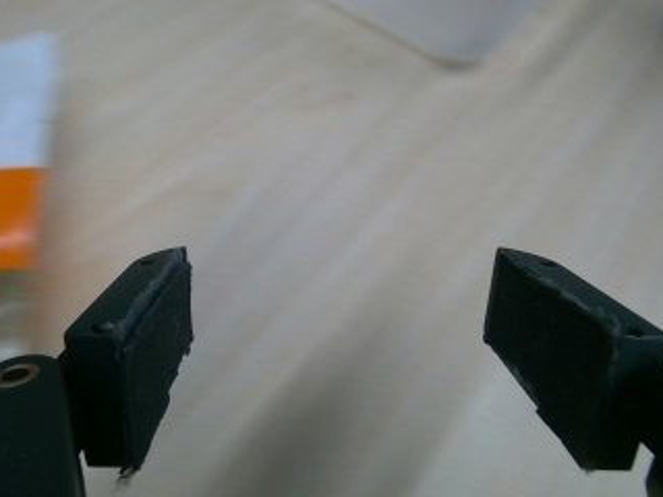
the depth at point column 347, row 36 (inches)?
approximately 9.3 in
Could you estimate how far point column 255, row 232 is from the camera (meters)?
approximately 0.173 m
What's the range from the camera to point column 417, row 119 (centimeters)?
approximately 21.1 cm
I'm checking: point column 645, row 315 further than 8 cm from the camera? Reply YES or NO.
YES
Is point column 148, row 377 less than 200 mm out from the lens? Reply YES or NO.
YES
